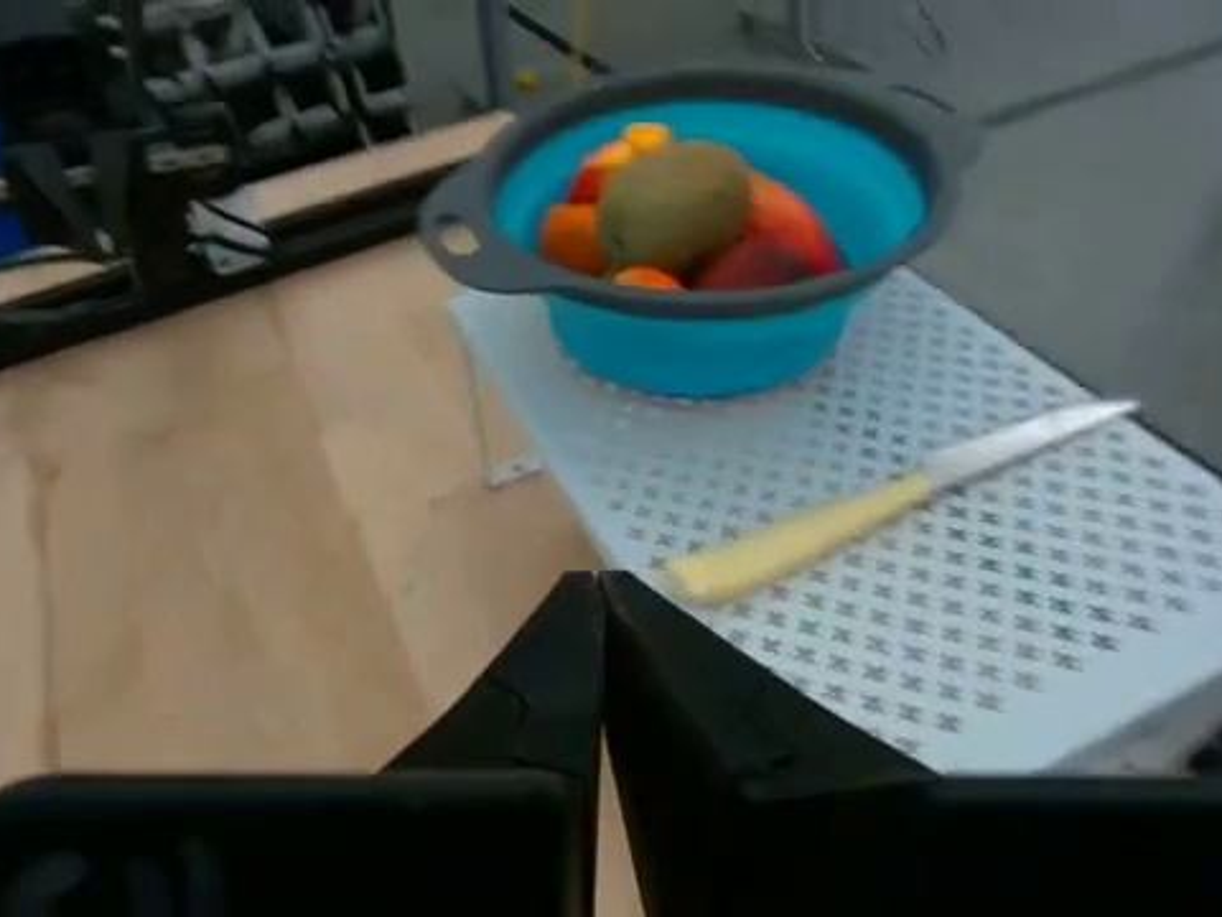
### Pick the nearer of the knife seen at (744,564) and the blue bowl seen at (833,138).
The knife.

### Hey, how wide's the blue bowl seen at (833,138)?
Approximately 20.0 cm.

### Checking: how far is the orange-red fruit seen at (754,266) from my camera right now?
Approximately 31.9 cm.

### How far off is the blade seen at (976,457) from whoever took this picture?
Approximately 32.8 cm.

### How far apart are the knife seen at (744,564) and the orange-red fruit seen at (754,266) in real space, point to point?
Approximately 11.6 cm.

